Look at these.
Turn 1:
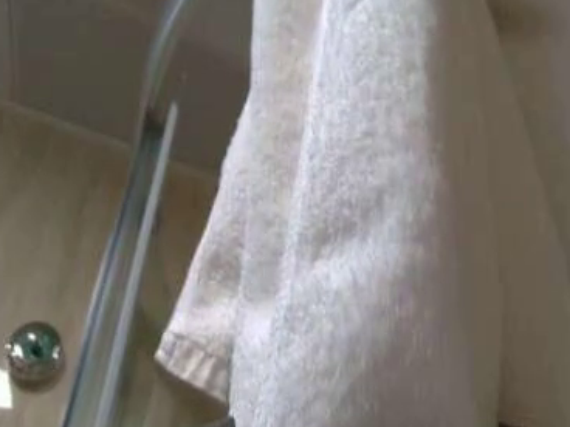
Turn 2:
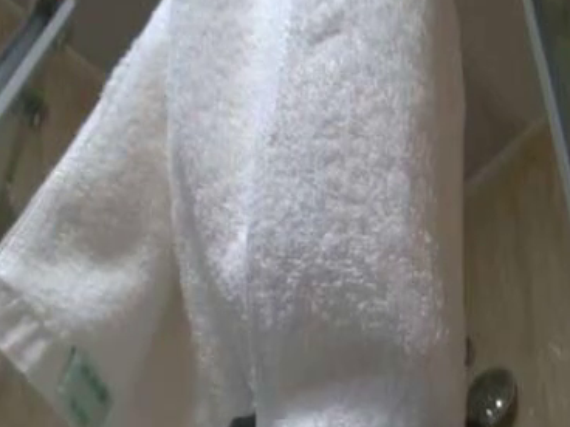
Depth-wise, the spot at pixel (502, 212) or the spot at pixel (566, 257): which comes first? The spot at pixel (566, 257).
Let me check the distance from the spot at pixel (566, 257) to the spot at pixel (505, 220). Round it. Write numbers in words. Seven inches.
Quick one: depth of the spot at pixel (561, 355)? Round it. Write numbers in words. Thirty-two inches.
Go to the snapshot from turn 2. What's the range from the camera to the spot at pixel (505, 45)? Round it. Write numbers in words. Thirty-nine inches.
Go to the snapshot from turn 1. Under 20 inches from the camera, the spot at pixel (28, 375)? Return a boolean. False
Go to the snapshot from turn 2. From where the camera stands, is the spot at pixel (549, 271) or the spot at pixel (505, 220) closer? The spot at pixel (549, 271).
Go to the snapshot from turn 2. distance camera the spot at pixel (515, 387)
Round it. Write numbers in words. Thirty-four inches.
